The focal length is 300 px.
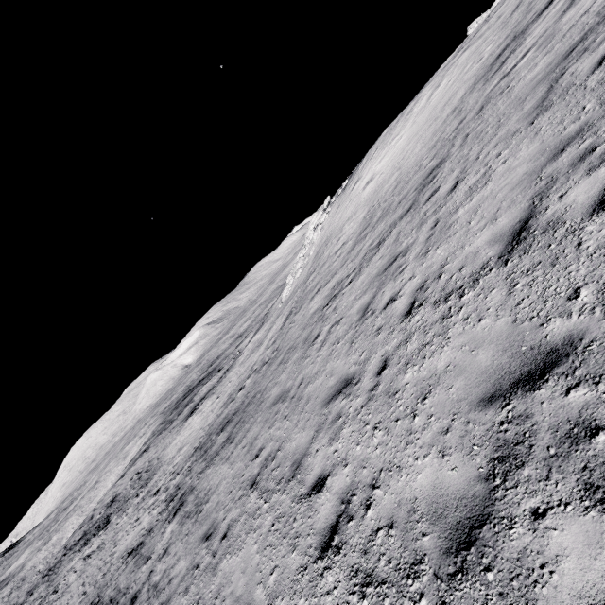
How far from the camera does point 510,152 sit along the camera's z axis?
6.46m

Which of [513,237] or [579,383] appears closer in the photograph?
[579,383]

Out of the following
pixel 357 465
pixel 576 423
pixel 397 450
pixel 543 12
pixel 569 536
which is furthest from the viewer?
pixel 543 12

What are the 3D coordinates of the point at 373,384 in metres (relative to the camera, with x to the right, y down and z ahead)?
(1.34, 1.53, 5.66)

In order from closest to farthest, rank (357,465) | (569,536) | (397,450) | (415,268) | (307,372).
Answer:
1. (569,536)
2. (397,450)
3. (357,465)
4. (415,268)
5. (307,372)

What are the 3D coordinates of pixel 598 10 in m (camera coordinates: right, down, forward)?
(6.81, -6.70, 6.95)

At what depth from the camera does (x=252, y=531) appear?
20.7ft

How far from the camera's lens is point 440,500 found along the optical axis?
3.20 meters

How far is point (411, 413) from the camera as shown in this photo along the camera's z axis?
14.2 feet

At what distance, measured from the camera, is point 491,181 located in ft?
21.2

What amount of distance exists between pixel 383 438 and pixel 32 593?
45.4 metres

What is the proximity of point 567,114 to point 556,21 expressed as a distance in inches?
260

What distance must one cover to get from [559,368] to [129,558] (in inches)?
833

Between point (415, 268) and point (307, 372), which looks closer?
point (415, 268)

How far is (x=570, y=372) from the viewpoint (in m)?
2.84

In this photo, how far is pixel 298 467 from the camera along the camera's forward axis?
247 inches

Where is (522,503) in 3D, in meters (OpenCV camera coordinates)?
(1.86, 1.70, 2.56)

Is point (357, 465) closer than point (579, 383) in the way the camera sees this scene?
No

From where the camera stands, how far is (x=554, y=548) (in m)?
2.22

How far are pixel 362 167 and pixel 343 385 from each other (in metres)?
19.1

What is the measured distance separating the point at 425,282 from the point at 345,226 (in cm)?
1222

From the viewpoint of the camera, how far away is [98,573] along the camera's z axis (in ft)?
61.7

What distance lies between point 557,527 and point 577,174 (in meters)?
4.55
